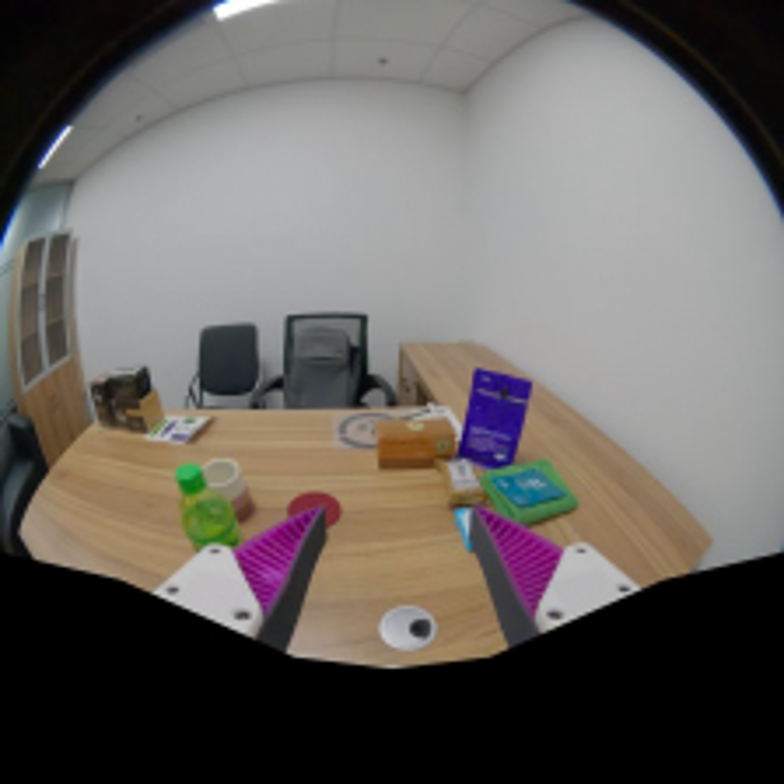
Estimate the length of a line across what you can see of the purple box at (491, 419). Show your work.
Real span ≈ 12.0 cm
Edges: (465, 414), (524, 426)
Span in the image = sqrt((524 - 465)^2 + (426 - 414)^2) = 60 px
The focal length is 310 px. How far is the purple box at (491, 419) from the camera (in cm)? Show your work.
Depth = focal length * real span / span in the image = 310 * 12.0 / 60 = 62.0 cm
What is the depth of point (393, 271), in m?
1.660
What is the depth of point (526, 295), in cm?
113.1
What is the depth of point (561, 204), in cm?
80.6
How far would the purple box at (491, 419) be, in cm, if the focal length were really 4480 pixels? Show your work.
Depth = focal length * real span / span in the image = 4480 * 12.0 / 60 = 896.0 cm
